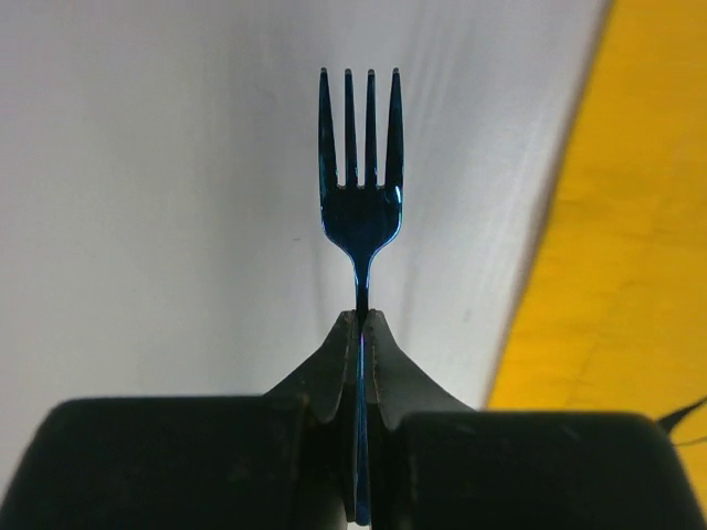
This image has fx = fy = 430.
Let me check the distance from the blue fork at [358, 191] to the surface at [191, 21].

8.5 centimeters

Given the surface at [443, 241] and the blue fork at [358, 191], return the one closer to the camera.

the blue fork at [358, 191]

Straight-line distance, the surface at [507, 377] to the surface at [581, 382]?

3.8 centimeters

